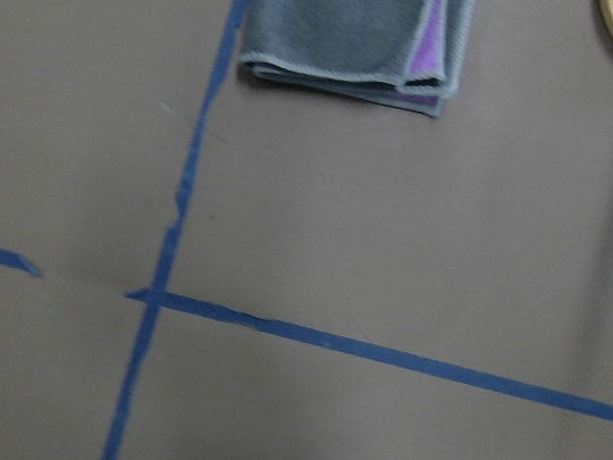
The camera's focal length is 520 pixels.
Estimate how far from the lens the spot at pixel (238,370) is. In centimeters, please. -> That's 32.9 cm.
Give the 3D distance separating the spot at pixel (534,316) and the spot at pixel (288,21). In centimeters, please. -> Roughly 23.6 cm.
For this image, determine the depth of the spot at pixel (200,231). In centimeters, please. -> Roughly 32.7 cm from the viewpoint.
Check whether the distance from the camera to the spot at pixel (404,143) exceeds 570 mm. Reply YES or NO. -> NO
